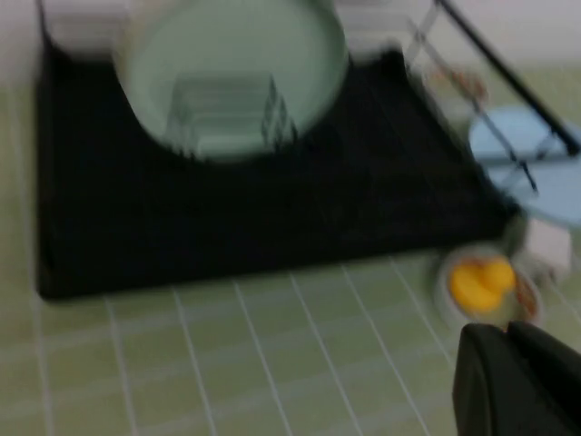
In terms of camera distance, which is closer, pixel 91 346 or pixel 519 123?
pixel 91 346

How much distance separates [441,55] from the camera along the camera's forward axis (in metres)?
0.748

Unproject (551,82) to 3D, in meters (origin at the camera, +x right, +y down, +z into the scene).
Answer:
(0.394, -0.214, 0.825)

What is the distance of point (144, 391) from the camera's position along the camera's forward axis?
1.266 ft

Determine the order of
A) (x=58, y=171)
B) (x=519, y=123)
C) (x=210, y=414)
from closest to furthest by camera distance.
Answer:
1. (x=210, y=414)
2. (x=58, y=171)
3. (x=519, y=123)

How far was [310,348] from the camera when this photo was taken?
43.6 centimetres

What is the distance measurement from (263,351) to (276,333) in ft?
0.065

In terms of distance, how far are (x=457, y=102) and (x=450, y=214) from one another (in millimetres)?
251

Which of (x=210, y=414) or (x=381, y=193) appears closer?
(x=210, y=414)

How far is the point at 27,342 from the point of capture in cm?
39.2

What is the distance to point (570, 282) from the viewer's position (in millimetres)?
546

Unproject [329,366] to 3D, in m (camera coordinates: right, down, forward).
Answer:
(0.033, 0.110, 0.429)

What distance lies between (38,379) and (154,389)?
0.254 ft

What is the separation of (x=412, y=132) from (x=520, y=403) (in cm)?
57.4

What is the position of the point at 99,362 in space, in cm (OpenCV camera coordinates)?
(-13.3, 9.8, 39.3)

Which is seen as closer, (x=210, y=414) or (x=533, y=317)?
(x=210, y=414)

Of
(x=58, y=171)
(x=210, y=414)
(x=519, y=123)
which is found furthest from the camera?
(x=519, y=123)

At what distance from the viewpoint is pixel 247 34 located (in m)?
0.455

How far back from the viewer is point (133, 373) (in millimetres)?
393

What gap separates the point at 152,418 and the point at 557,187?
518 mm

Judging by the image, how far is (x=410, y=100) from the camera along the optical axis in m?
0.673

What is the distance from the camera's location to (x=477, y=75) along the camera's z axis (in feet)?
2.581

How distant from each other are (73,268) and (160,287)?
0.066 metres
